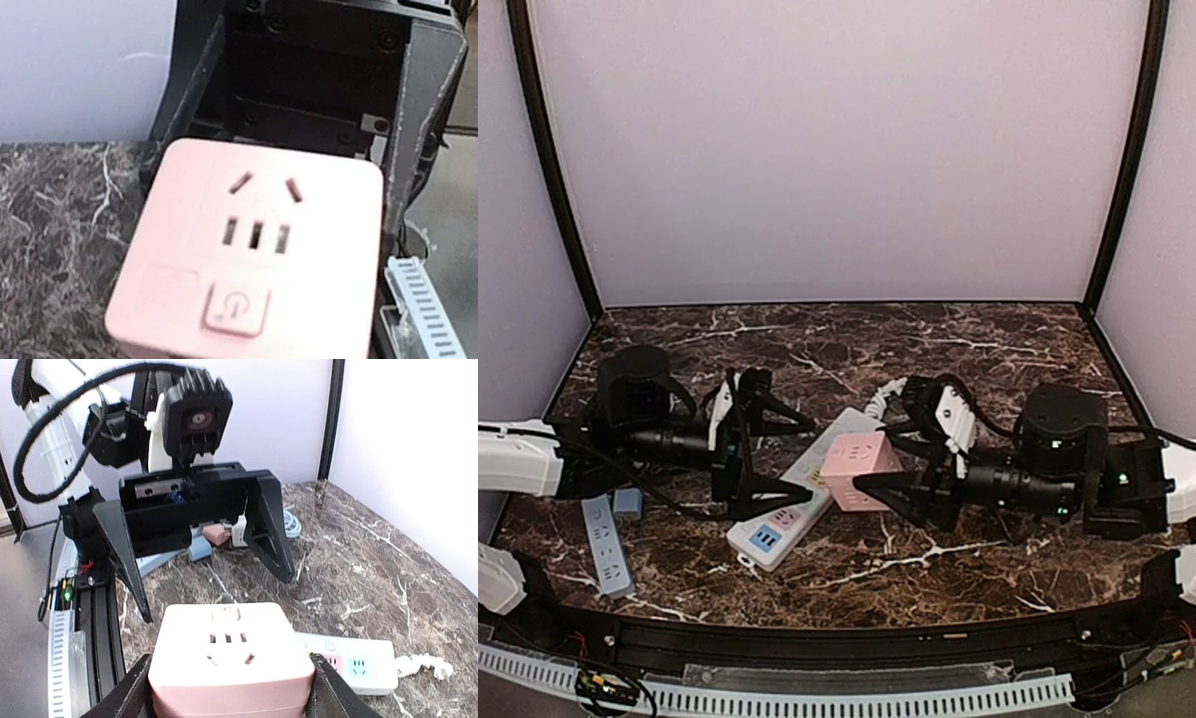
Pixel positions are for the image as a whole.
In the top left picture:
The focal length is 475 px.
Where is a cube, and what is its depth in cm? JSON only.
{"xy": [246, 275], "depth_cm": 10.5}
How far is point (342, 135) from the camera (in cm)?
17.8
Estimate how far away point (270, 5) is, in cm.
15.4
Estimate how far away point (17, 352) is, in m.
0.37
